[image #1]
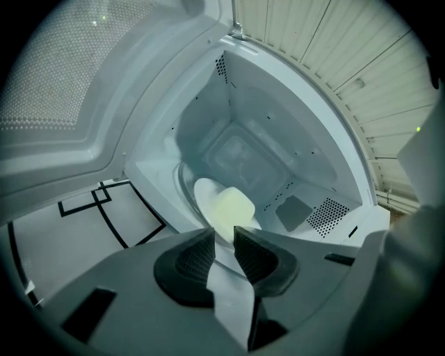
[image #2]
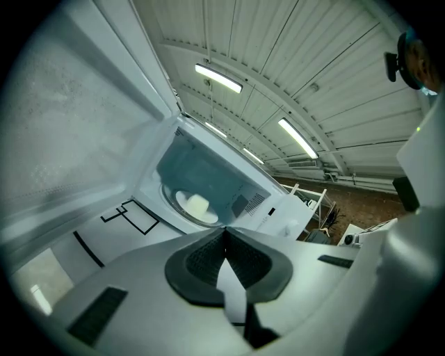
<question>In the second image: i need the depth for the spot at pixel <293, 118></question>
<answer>about 184.3 cm</answer>
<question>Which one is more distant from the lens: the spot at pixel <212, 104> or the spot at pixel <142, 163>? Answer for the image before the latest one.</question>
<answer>the spot at pixel <212, 104></answer>
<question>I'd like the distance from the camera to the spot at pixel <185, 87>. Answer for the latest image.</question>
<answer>about 295.9 cm</answer>
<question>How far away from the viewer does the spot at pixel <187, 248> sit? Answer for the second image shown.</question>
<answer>about 6.2 cm</answer>
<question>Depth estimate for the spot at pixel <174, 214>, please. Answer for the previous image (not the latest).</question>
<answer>about 11.3 cm</answer>
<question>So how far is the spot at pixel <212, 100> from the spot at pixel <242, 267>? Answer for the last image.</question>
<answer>about 389.7 cm</answer>
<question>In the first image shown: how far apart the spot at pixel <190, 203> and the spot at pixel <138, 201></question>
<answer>about 8.0 cm</answer>
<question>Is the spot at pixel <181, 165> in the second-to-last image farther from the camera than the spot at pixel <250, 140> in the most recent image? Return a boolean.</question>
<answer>false</answer>
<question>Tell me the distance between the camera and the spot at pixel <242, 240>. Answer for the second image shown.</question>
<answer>about 7.6 cm</answer>
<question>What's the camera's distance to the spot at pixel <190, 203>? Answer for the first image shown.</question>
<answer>about 13.3 cm</answer>
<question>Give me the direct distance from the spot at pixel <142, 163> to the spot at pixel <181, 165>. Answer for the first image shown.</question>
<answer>about 8.2 cm</answer>
